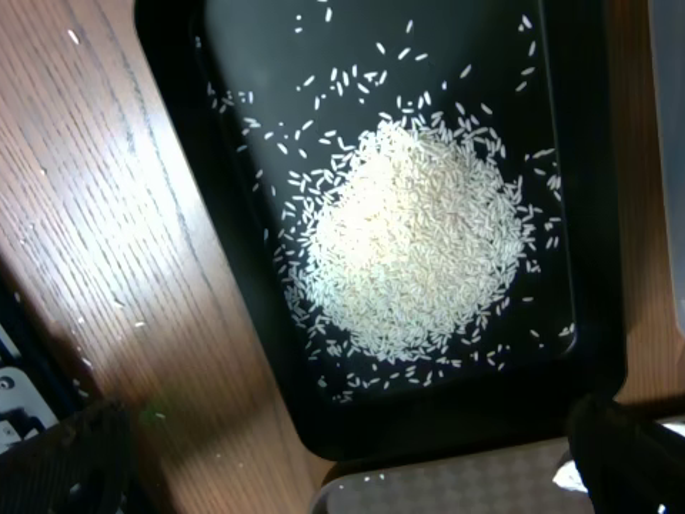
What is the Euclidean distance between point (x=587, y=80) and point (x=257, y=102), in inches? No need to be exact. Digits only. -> 6
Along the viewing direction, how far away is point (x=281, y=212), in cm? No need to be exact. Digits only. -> 26
